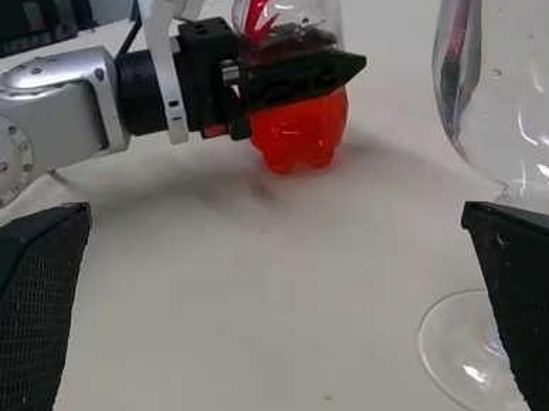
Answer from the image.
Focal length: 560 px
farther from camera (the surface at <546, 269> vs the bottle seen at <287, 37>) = bottle seen at <287, 37>
